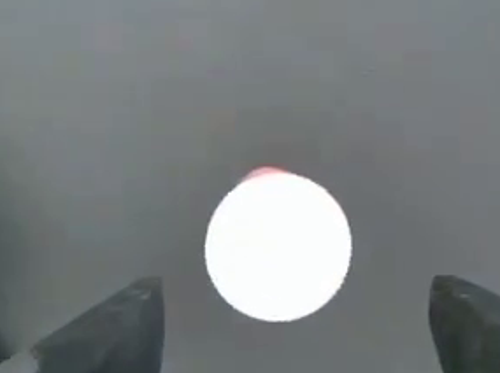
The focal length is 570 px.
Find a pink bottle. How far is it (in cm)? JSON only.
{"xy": [279, 244], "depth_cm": 10.3}
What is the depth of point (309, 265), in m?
0.103
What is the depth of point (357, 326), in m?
0.170
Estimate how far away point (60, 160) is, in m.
0.164
